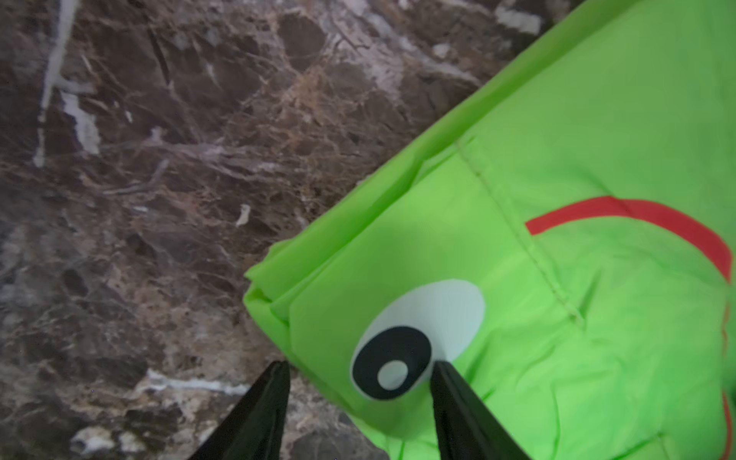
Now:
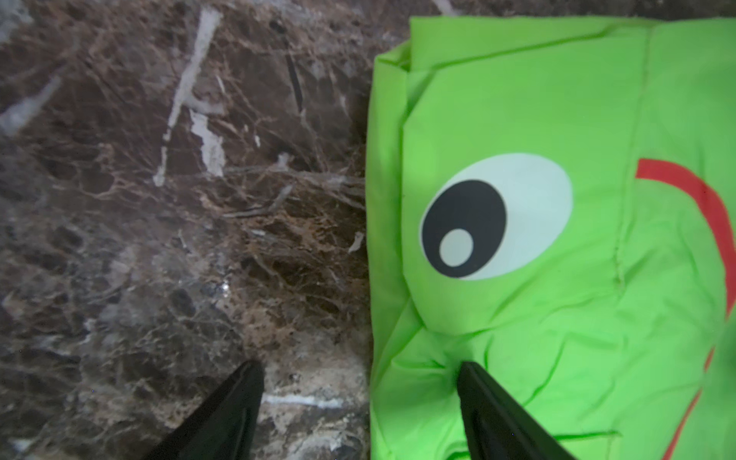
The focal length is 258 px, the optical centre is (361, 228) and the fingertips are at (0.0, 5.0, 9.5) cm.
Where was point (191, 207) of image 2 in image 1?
[72, 186]
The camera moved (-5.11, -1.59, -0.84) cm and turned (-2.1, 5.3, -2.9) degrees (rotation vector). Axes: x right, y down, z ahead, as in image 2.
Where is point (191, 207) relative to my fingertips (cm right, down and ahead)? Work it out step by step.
Match in image 1: (72, 186)
Lens distortion: small
With the camera's turn undone = (72, 186) rotated by (2.1, -5.3, 2.9) degrees = (12, 153)
Parallax in x = 12 - 191 = -179 px
Pixels from centre = 12 - 361 = -349 px
Depth = (focal length * move right - pixels from centre * move ahead) / parallax = (258 * (-5.11) - (-349) * (-0.84)) / (-179) = (-1318.38 - 293.16) / (-179) = -1611.54 / (-179) = 9.0 cm
Right of the camera = (x - centre x) * depth / focal length = (191 - 361) * 9.0 / 258 = -5.9 cm
Down from the camera = (y - centre y) * depth / focal length = (207 - 228) * 9.0 / 258 = -0.7 cm
Offset = (right, down, depth) - fingertips = (-5.9, -0.7, 9.0) - (0.0, 5.0, 9.5) = (-5.9, -5.7, -0.5) cm
Between the fingers? no
